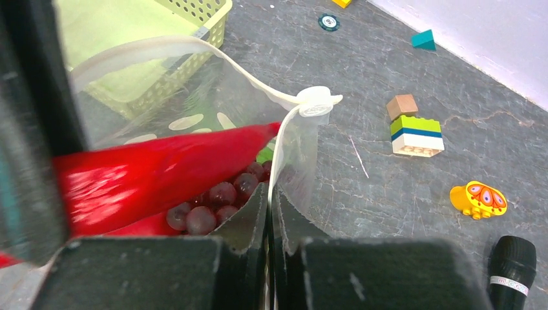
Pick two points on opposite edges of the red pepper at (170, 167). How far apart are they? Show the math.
Physical span ≈ 2.4 cm
Edges: (165, 138), (177, 204)
Span in the image = √((177 - 165)² + (204 - 138)²) = 67 px
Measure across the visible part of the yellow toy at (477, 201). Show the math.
Physical span ≈ 4.8 cm
Edges: (471, 216), (485, 185)
Span in the image = √((485 - 471)² + (216 - 185)²) = 34 px
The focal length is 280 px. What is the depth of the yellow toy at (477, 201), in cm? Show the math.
Distance from the camera = focal length · physical span / span in the image = 280 · 4.8 / 34 = 39.5 cm
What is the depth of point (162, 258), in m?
0.032
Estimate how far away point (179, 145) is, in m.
0.097
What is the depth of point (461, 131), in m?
0.465
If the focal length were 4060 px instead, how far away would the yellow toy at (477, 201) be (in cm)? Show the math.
Distance from the camera = focal length · physical span / span in the image = 4060 · 4.8 / 34 = 573.2 cm
